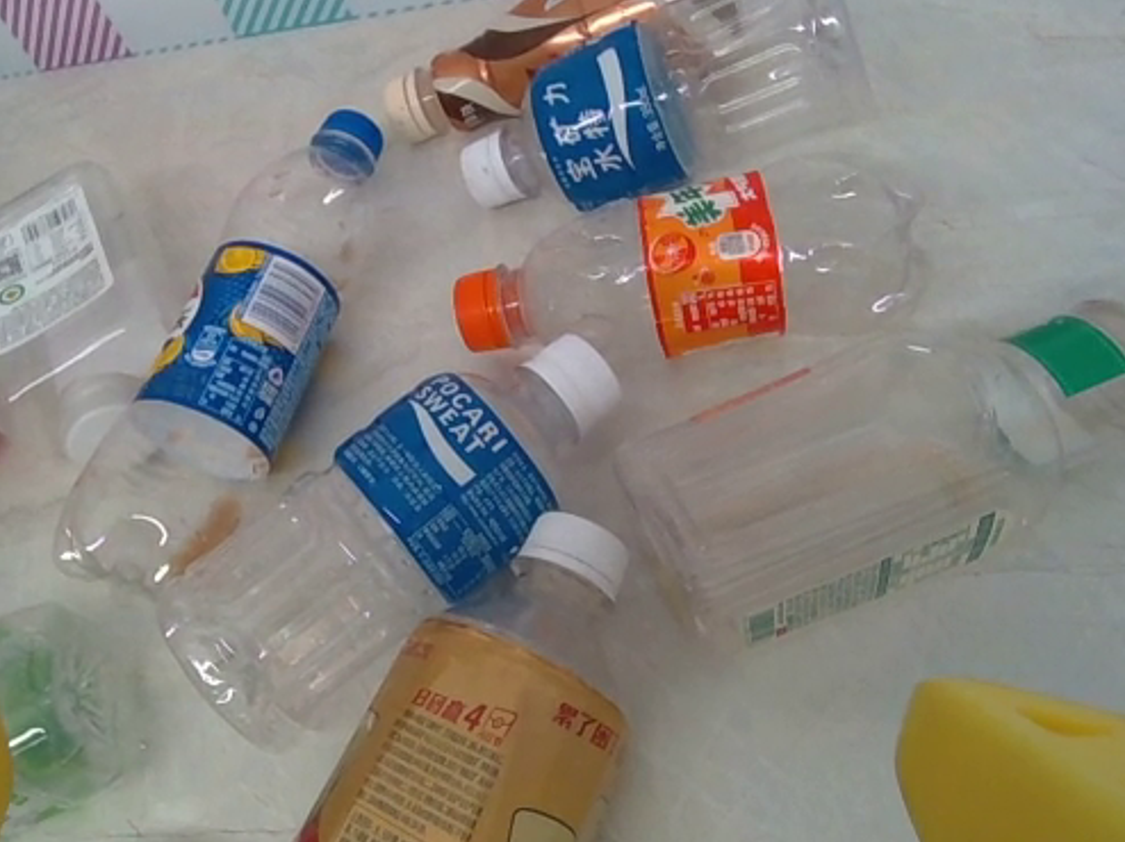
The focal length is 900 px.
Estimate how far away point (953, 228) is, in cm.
32.6
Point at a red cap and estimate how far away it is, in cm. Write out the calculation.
Pixel: (479, 306)
Edge pixels: (474, 274), (487, 348)
Span in the image = √((487 − 474)² + (348 − 274)²) = 75 px
Real span ≈ 2.8 cm
Distance = focal length × real span / span in the image = 900 × 2.8 / 75 = 33.6 cm
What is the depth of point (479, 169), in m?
0.385
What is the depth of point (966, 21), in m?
0.382
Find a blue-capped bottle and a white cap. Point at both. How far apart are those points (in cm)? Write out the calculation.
Blue-capped bottle: at (206, 424), depth ≈ 31.9 cm
White cap: at (565, 540), depth ≈ 25.5 cm
Offset in the image plane ≈ 12.3 cm
Depth offset = 31.9 − 25.5 = 6.4 cm
Straight-line distance = √(offset in the image plane² + depth offset²) = √(12.3² + 6.4²) = 13.9 cm
